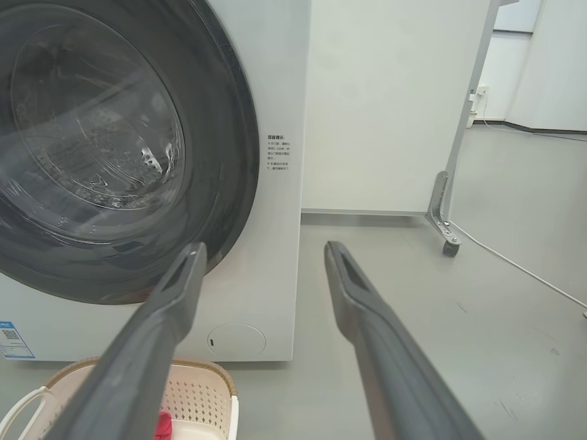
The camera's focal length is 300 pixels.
**Question:** The point at x=540, y=150 — depth? Roughly is fine.
**Answer:** About 239 cm

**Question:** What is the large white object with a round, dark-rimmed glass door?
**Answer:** It is a front-loading washing machine.

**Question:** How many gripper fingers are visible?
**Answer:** Two.

**Question:** How far does the basket near x=197, y=391 lie from the point of view of this shot? Roughly is fine.
**Answer:** About 47 cm

**Question:** Which object, the point at x=556, y=216 or the point at x=87, y=212, has more distance to the camera?
**Answer:** The point at x=556, y=216

**Question:** Could you estimate how far the point at x=389, y=69 is from the camera? Roughly is fine.
**Answer:** About 89 cm

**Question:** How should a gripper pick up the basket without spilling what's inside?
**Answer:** Grip it firmly by its rim or handle and lift it slowly while keeping it level.

